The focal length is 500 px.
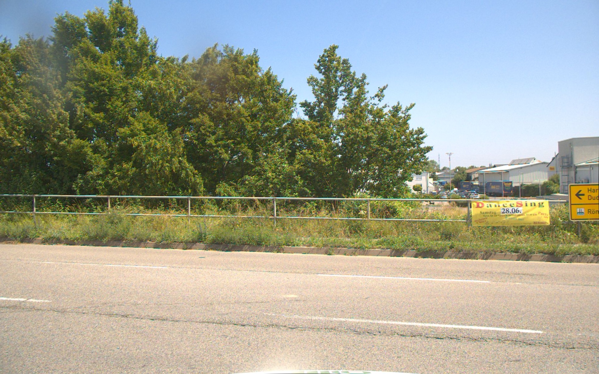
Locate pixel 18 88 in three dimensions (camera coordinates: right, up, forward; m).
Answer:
(-10.71, 3.42, 18.90)

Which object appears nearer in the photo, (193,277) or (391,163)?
(193,277)

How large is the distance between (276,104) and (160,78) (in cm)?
516

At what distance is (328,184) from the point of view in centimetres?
1971

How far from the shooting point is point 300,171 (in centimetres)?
1882

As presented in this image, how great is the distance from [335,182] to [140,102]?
10.0 m

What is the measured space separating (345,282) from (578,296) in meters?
3.45

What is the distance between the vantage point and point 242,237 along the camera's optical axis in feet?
43.6

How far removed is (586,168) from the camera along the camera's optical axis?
57.5 m

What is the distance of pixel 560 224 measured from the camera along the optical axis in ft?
47.1

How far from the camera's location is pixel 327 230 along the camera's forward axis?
15.9 m

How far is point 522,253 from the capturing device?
1187 cm

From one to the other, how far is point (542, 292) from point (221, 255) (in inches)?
283

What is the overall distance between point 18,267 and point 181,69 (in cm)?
1232

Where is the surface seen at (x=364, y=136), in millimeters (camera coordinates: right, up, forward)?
(2028, 1536, 16961)

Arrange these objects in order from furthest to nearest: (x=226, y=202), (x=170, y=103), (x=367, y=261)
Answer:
(x=170, y=103) > (x=226, y=202) > (x=367, y=261)

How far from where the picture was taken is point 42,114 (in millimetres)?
18551

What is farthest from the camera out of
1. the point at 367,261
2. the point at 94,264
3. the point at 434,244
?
the point at 434,244

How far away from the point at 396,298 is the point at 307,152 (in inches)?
428

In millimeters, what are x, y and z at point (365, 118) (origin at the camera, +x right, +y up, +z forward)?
(2293, 2348, 18972)

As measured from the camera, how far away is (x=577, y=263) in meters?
11.0

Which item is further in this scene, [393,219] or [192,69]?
[192,69]

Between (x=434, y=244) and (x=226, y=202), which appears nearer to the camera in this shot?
(x=434, y=244)
